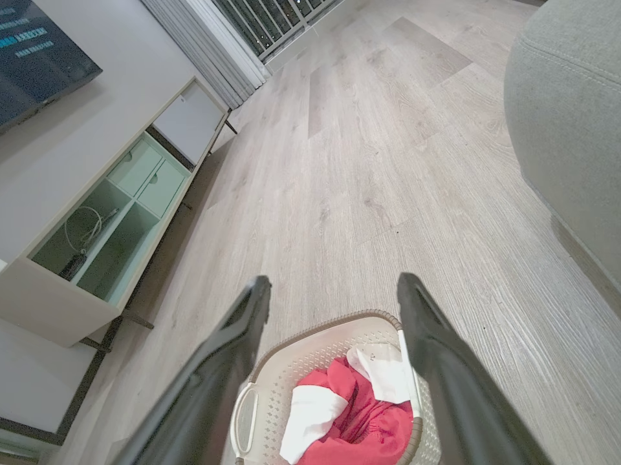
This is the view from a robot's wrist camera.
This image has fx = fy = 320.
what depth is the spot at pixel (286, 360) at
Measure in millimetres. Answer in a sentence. The camera sees the spot at pixel (286, 360) at a depth of 587 millimetres.
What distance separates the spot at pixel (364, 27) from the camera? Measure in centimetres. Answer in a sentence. Seen from the camera, the spot at pixel (364, 27) lies at a depth of 254.3 centimetres.
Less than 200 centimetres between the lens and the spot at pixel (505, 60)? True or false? true
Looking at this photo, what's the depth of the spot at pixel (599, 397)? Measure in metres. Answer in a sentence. Relative to the camera, the spot at pixel (599, 397) sits at a depth of 0.378 metres.
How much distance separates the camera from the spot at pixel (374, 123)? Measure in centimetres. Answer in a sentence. The spot at pixel (374, 123) has a depth from the camera of 130.2 centimetres.
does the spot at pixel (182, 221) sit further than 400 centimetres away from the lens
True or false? false
